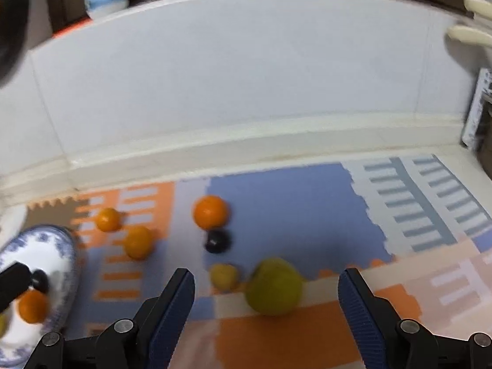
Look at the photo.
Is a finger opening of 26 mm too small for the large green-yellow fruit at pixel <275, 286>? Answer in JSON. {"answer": true}
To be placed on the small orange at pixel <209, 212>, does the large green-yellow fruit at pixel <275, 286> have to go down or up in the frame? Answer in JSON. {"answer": "up"}
